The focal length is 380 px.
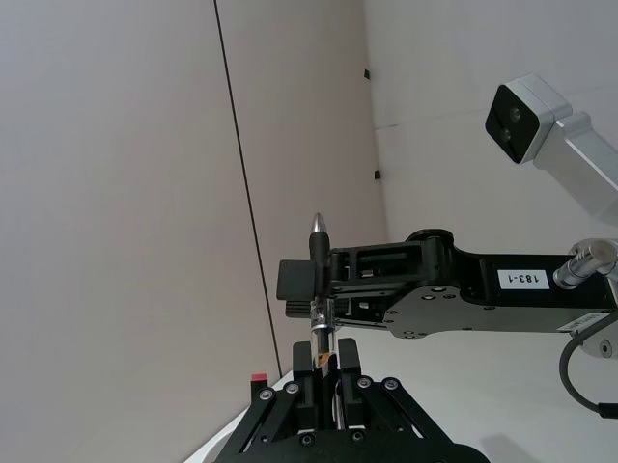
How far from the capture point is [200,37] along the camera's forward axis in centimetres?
43.8

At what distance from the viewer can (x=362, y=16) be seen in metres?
0.739

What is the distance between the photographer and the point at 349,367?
0.146m

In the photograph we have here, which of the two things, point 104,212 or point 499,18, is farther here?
point 499,18

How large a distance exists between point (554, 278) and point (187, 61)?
41.4cm

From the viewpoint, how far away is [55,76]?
0.320 meters

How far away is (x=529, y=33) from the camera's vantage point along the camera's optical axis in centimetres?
59.2

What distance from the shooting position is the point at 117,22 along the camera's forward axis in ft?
1.184

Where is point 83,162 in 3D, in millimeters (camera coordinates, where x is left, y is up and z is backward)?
(205, 57, -340)

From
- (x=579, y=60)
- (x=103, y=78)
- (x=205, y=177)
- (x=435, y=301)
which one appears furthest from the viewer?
(x=579, y=60)

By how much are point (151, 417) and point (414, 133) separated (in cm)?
63.4

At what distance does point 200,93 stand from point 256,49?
123 millimetres

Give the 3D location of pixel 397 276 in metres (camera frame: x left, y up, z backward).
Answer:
(-0.034, -0.020, -0.149)

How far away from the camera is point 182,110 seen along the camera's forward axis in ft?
1.388

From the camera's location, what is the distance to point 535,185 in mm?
644

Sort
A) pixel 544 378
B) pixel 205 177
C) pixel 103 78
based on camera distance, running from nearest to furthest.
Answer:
1. pixel 103 78
2. pixel 205 177
3. pixel 544 378

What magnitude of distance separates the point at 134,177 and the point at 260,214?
0.185 m

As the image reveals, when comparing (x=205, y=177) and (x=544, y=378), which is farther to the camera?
(x=544, y=378)

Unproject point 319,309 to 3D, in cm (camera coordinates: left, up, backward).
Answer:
(-0.4, -3.6, -16.3)

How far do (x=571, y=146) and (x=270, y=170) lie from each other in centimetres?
38.9

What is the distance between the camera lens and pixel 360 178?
750 millimetres

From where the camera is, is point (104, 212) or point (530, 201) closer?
point (104, 212)

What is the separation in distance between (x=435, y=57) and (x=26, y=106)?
2.055 ft
